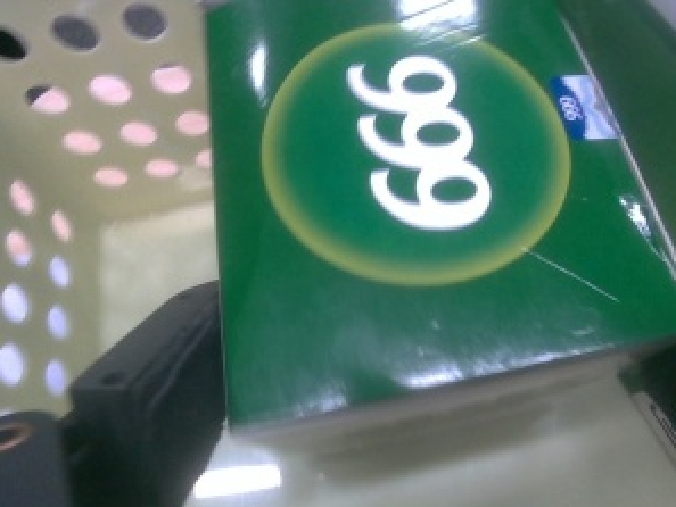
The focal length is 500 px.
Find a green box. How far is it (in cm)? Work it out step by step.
Location: (447, 255)
Opposite edges: (217, 216), (640, 186)
Size in pixels = sqrt((640 - 217)^2 + (216 - 186)^2) = 424 px
Actual size: about 6.5 cm
Distance = focal length * actual size / size in pixels = 500 * 6.5 / 424 = 7.7 cm
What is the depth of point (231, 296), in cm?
7.1
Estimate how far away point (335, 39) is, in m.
0.09
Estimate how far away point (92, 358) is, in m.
0.14
